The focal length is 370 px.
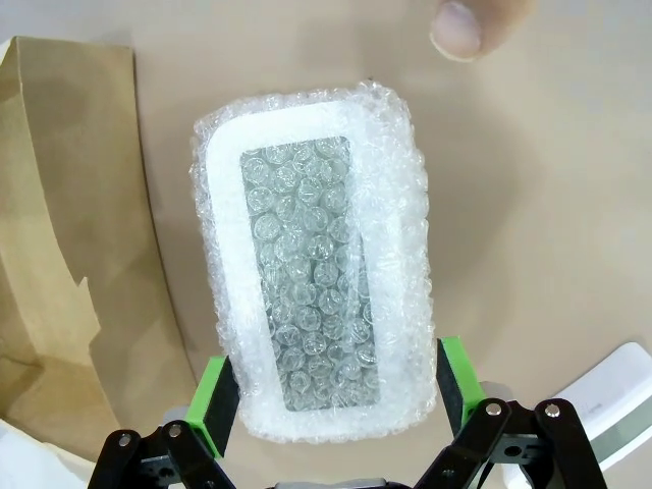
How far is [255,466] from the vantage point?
27.6 centimetres

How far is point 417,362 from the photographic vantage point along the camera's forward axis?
0.14 metres

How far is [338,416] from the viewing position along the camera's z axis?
0.483 feet

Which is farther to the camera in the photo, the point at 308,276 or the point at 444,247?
the point at 444,247

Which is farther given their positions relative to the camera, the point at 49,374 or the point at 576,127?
the point at 49,374

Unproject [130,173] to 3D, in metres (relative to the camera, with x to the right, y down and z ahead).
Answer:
(-0.104, -0.040, 0.173)

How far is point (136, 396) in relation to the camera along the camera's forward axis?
0.555 ft

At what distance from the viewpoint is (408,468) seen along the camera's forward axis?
0.26 meters

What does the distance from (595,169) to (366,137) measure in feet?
0.46

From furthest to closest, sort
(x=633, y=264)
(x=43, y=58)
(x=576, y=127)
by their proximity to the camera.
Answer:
(x=633, y=264)
(x=576, y=127)
(x=43, y=58)

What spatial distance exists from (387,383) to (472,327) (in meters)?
0.09

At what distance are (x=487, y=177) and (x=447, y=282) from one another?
0.201ft

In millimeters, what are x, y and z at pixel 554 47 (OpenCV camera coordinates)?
(116, -104, 144)

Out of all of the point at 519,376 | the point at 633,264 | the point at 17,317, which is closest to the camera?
the point at 633,264

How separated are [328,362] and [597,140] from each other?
0.591 ft

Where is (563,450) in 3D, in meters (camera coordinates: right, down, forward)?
(0.064, 0.054, 0.075)

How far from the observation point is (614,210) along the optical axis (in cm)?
16.9

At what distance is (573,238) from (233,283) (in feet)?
0.59

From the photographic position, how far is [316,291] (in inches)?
5.37

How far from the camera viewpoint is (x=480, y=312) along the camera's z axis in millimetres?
201

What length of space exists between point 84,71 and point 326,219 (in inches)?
5.16

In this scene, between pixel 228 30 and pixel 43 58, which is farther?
pixel 228 30

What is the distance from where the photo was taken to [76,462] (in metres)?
0.17
